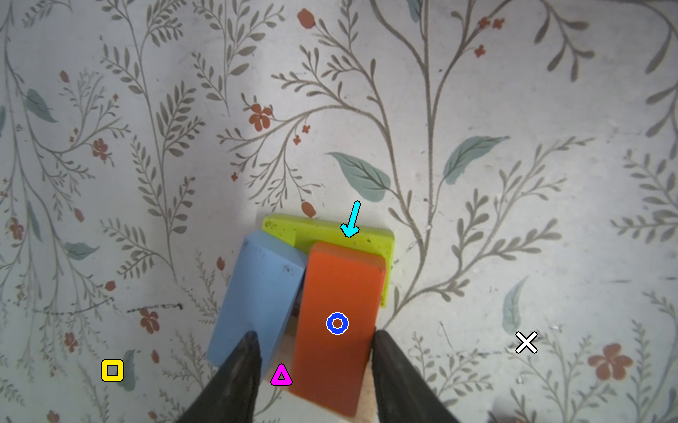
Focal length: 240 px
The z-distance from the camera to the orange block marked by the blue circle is 90 mm.
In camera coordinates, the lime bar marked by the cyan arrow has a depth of 103 mm.
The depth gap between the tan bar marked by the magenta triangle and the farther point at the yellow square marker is 52 mm.
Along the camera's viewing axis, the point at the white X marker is 103 mm out.
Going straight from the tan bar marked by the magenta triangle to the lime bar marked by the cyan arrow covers 75 mm.
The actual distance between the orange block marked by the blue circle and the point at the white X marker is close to 86 mm.
